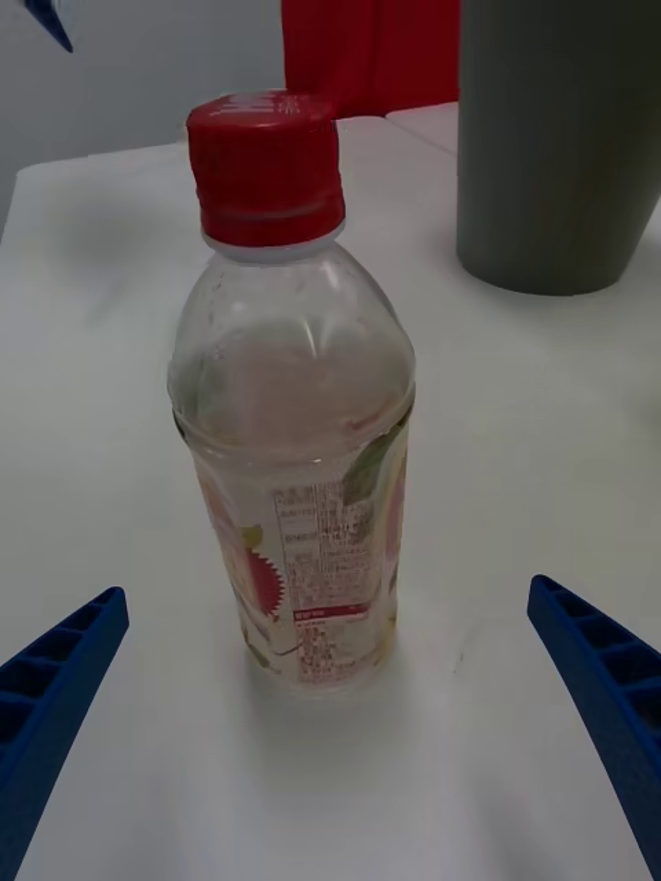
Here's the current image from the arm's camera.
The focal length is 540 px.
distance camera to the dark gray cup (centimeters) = 37.6
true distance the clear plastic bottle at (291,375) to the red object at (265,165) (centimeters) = 4.2
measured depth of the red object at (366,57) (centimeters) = 92.2
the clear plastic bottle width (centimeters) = 6.1
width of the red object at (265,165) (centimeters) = 2.8
